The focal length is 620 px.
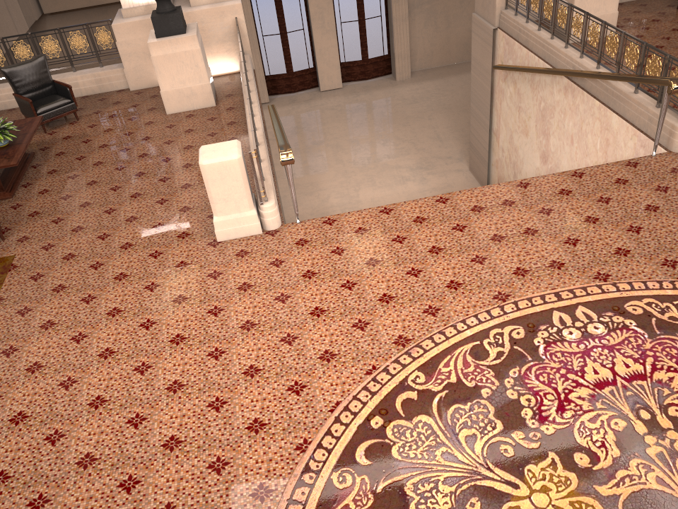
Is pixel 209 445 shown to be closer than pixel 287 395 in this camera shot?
Yes

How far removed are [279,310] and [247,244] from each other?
112 cm

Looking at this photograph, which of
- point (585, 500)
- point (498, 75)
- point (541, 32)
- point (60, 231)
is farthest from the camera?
point (498, 75)

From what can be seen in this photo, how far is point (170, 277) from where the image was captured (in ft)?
18.6

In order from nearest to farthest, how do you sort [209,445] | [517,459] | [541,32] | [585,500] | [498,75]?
[585,500], [517,459], [209,445], [541,32], [498,75]

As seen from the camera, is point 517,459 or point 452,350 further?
point 452,350

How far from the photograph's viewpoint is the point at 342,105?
55.2ft

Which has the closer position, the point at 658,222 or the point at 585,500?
the point at 585,500

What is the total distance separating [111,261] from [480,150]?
8.09 metres

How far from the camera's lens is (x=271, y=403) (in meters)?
4.23

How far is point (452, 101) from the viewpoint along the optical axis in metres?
16.2

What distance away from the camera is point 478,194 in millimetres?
6257

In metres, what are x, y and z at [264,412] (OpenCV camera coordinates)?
(-0.51, 1.08, 4.16)

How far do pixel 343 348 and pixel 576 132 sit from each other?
17.7 feet

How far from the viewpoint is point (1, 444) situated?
421cm

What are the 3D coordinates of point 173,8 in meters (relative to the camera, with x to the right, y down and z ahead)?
(-2.19, -3.23, 8.72)

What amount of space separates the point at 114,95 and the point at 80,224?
4043mm

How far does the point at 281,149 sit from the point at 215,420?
265 centimetres

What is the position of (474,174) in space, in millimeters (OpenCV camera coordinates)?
(2725, -1577, 12758)

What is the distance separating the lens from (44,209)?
7118mm

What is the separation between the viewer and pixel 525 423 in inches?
151

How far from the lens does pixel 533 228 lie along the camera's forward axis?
5634 mm

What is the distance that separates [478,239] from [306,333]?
6.08ft
